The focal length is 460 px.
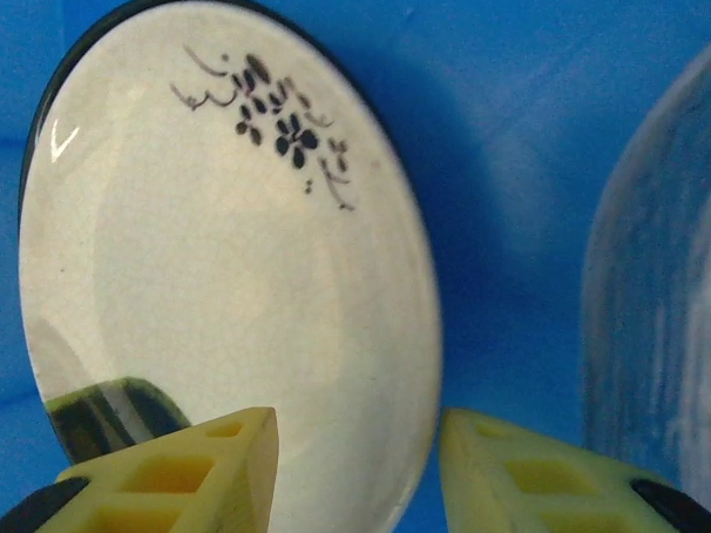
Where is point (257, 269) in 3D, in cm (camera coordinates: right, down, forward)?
(-2.6, 0.1, 12.3)

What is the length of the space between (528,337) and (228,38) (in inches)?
3.95

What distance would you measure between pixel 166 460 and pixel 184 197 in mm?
79

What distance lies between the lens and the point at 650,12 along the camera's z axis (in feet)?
0.298

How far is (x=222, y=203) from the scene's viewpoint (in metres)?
0.124

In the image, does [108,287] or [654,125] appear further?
[108,287]

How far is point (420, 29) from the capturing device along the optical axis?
11.2 centimetres

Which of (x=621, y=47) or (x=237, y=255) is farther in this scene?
(x=237, y=255)

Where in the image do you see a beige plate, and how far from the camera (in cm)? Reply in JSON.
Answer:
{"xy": [214, 277], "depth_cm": 13.0}

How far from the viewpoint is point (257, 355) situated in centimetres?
12.7

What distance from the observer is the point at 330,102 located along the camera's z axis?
10.0 centimetres

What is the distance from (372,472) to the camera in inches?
4.37

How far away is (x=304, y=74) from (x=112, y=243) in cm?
8.6

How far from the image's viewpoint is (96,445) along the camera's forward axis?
0.152 meters

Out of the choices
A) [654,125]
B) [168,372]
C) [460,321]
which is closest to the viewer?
[654,125]

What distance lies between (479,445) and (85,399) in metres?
0.137

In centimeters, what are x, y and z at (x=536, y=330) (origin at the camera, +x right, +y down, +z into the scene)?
(4.3, 1.5, 11.0)

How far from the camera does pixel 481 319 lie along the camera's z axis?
11.6 centimetres
